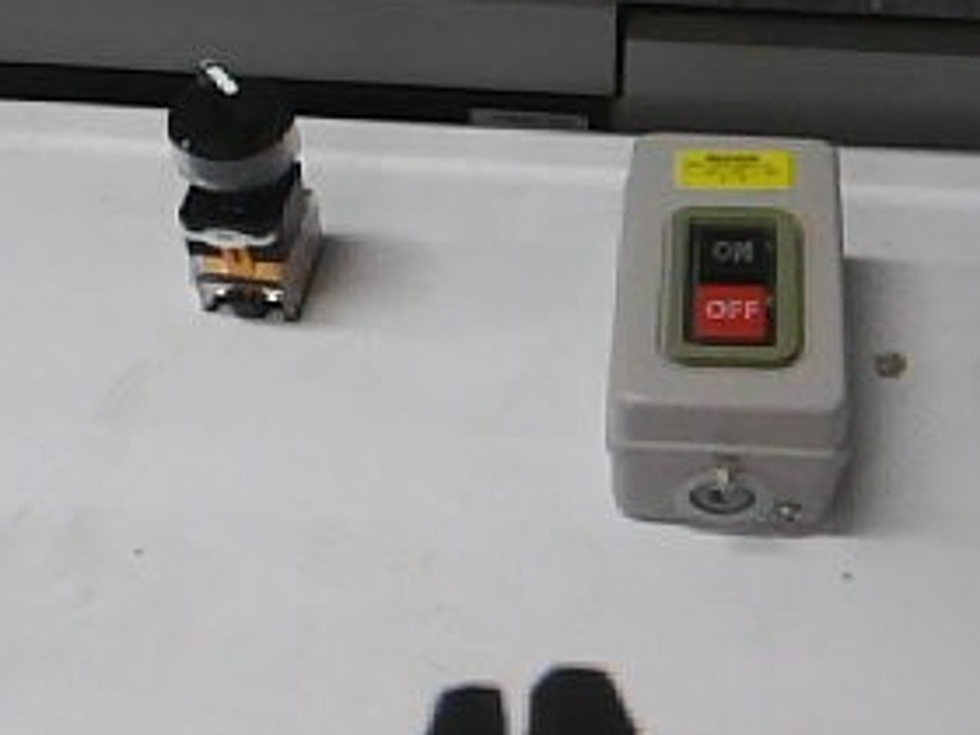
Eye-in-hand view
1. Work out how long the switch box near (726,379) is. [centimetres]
11 cm
